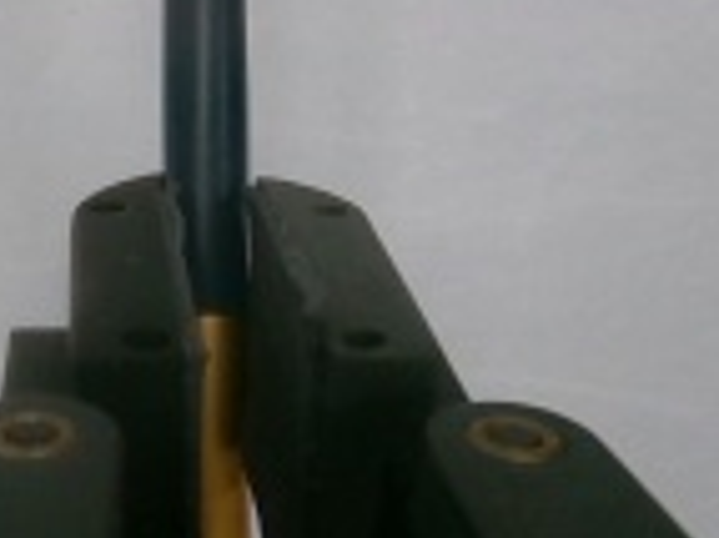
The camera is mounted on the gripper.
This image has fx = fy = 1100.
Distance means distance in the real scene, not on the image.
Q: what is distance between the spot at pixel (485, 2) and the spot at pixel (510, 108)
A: 1.9 cm
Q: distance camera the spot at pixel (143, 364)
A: 8.2 cm
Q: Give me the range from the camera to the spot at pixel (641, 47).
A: 19.2 cm
